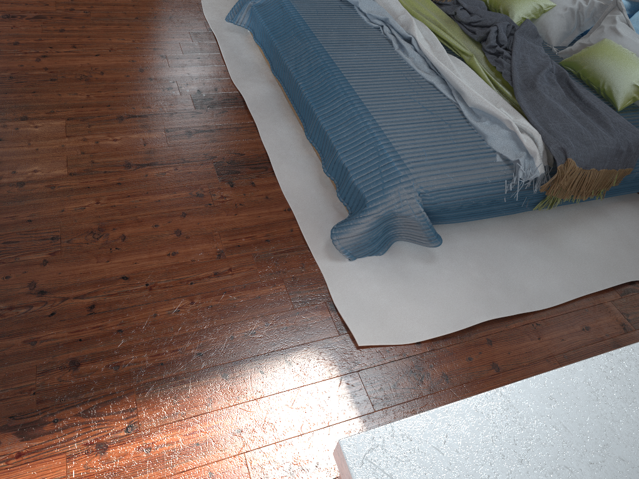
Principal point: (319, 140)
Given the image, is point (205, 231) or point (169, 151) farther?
point (169, 151)

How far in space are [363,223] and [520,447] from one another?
1.31 metres

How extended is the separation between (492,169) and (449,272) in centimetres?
47

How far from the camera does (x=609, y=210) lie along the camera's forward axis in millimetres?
2609

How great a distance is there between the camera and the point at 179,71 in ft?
9.63

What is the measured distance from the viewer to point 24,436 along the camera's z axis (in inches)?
56.3

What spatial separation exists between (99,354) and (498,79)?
2132 millimetres

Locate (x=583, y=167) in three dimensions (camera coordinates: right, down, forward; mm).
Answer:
(1094, 111, 2259)

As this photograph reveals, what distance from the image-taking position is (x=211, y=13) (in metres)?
3.51

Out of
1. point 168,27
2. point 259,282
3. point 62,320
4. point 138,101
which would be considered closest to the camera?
point 62,320

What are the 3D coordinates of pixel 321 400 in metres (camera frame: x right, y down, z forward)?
(0.00, 0.79, 1.65)

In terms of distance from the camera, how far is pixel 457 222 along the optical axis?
2258 mm

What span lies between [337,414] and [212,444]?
372 mm

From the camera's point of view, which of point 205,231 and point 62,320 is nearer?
point 62,320

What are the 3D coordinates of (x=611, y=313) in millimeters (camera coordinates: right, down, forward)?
(1141, 675, 2129)

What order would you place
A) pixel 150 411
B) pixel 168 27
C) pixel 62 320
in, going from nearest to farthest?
pixel 150 411, pixel 62 320, pixel 168 27

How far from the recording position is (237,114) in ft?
8.93

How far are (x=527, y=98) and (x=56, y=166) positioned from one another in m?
2.07

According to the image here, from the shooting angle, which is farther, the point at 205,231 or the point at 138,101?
the point at 138,101

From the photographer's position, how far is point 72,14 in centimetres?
322

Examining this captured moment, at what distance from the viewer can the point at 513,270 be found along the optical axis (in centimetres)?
219

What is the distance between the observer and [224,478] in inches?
56.6

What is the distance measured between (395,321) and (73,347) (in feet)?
3.42
